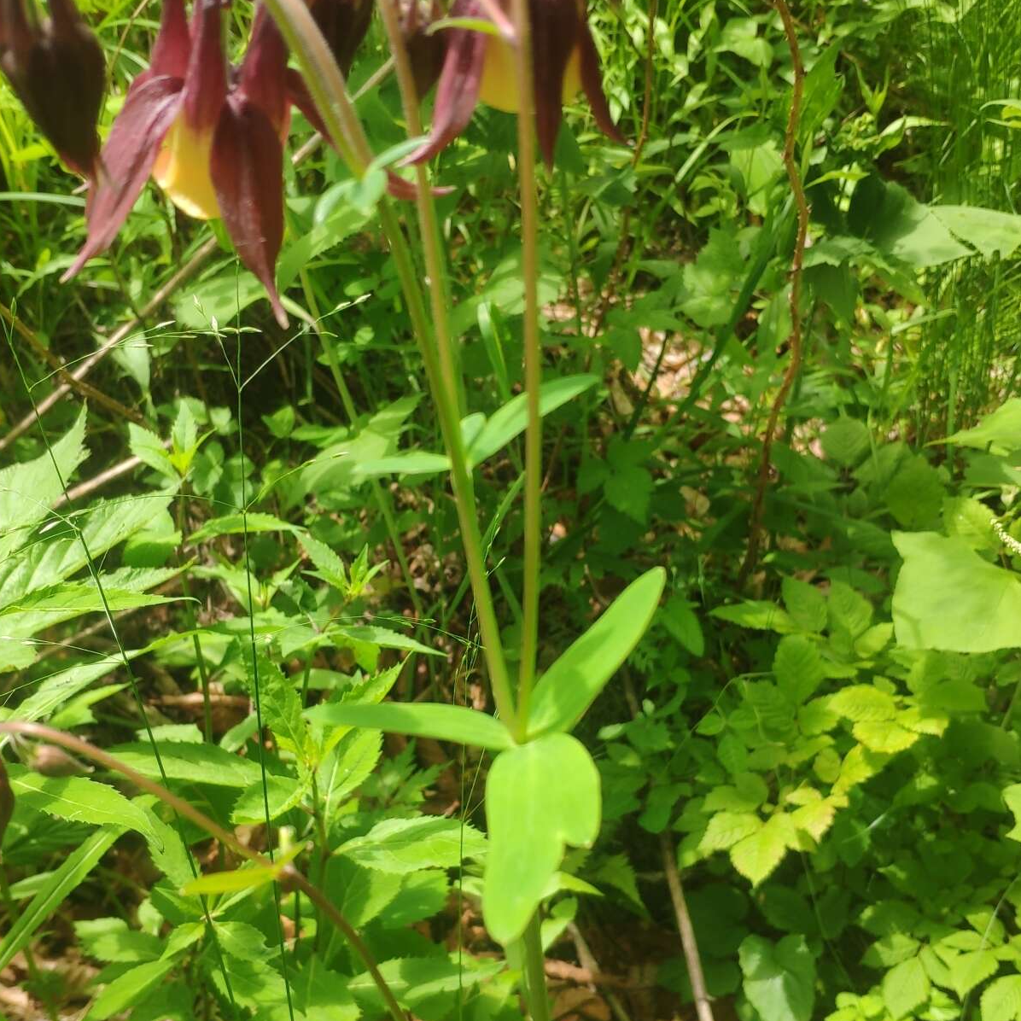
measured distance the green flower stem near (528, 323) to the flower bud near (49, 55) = 10.0 centimeters
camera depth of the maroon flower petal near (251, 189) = 27.3 centimeters
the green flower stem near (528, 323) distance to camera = 25.8 centimeters
